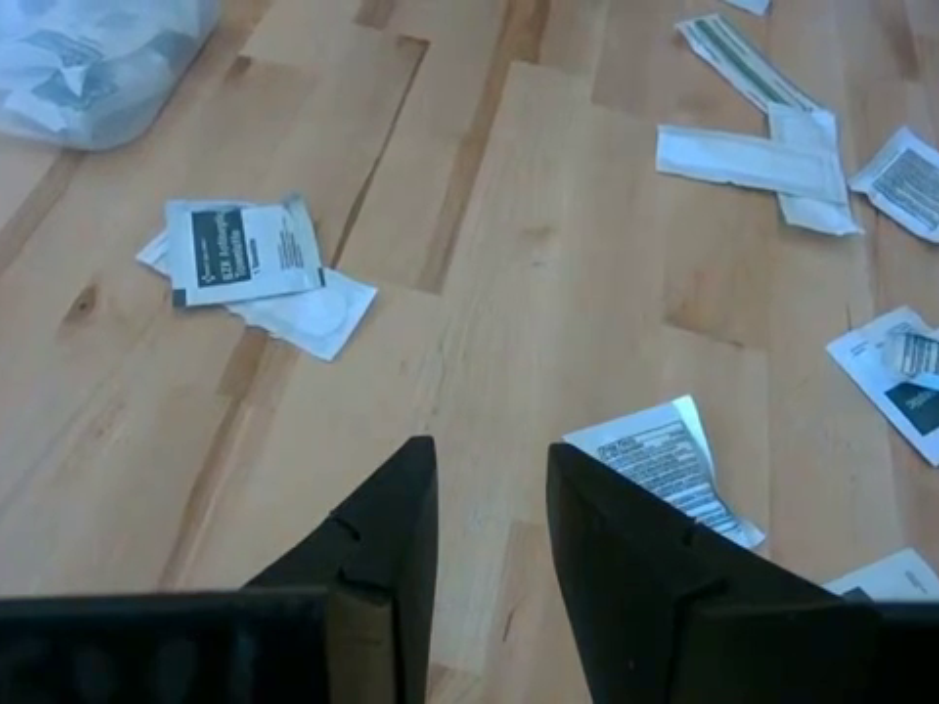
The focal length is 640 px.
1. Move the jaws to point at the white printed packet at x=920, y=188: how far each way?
Adjust 22 cm right and 3 cm up.
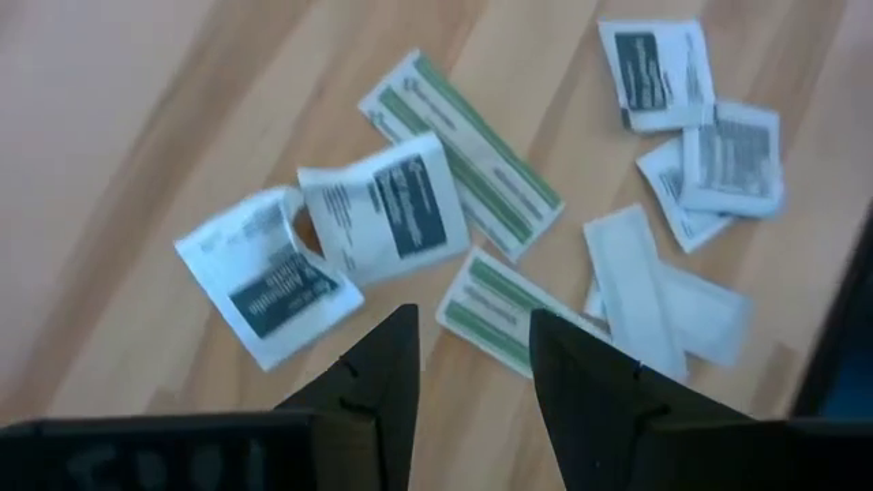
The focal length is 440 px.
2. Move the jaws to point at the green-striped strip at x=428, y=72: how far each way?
Adjust 1 cm left and 6 cm up.
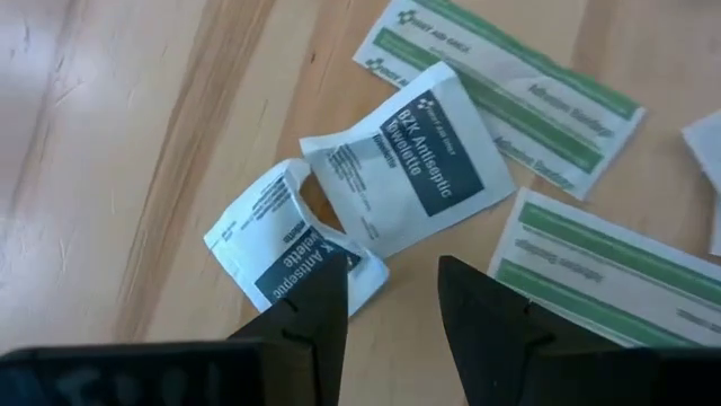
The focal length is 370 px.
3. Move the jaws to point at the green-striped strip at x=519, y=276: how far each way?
Adjust 4 cm right and 1 cm down.
